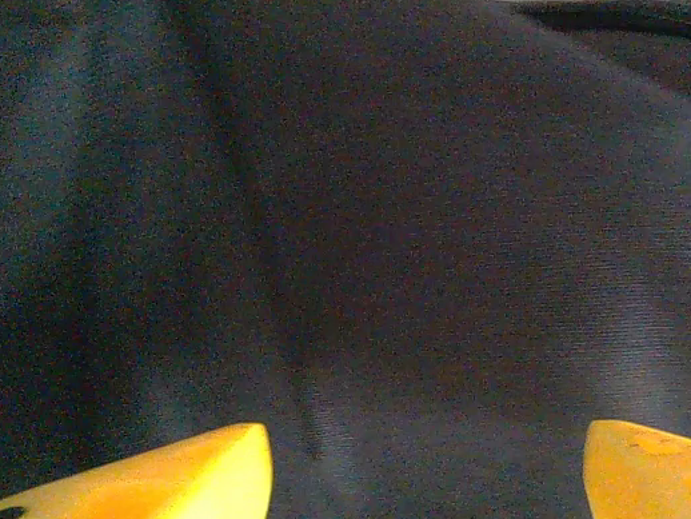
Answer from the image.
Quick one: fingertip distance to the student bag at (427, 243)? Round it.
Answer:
7 cm.
